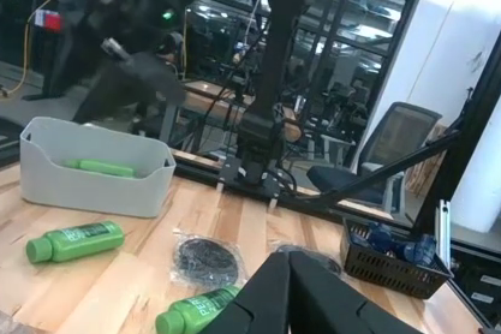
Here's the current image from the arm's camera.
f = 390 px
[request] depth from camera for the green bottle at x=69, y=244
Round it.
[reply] about 40 cm
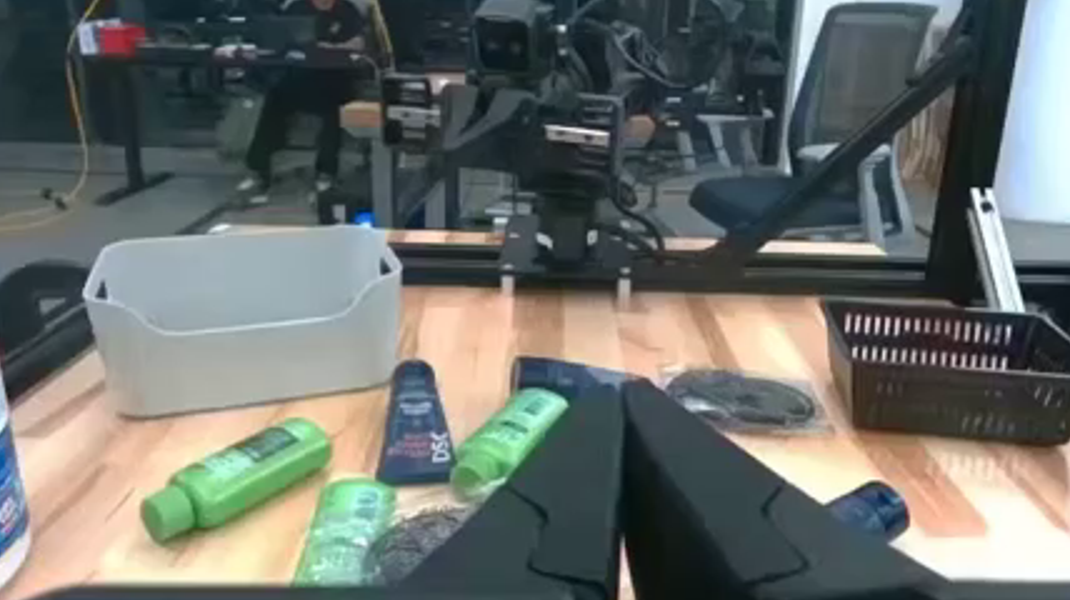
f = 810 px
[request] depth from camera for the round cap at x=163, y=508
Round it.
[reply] about 39 cm
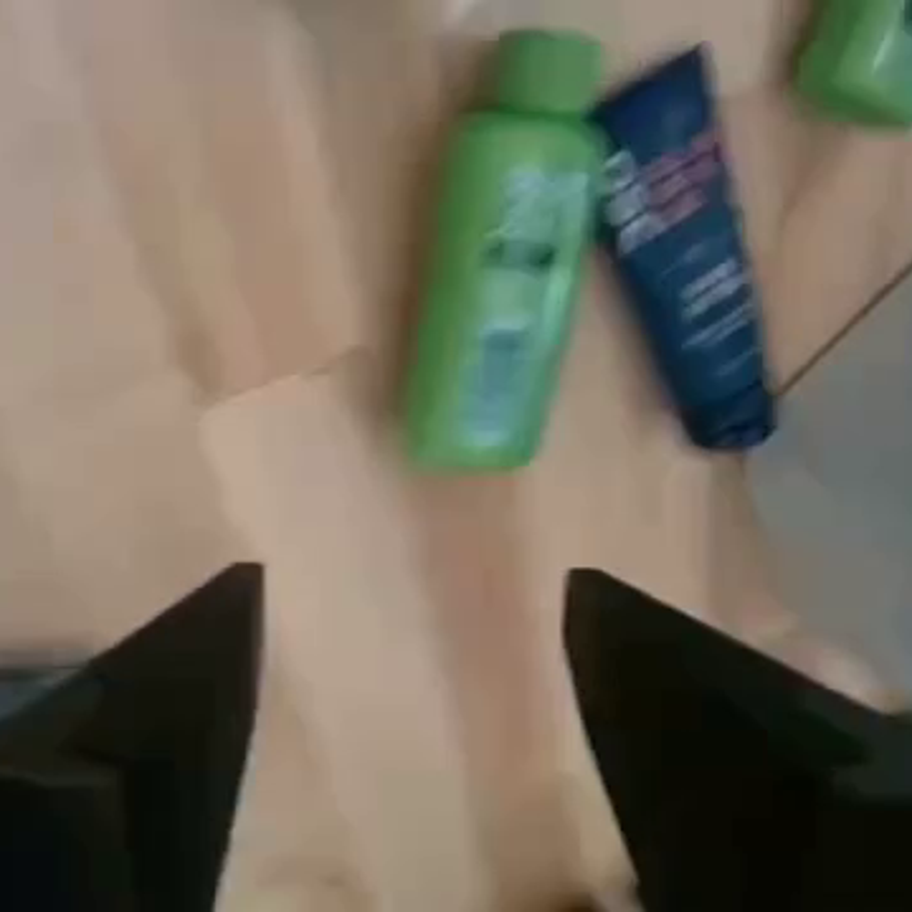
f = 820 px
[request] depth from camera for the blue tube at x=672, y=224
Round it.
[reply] about 20 cm
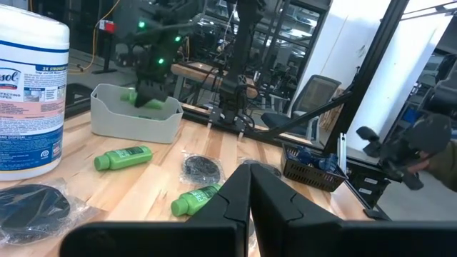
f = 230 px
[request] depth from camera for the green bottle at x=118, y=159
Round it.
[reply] about 39 cm
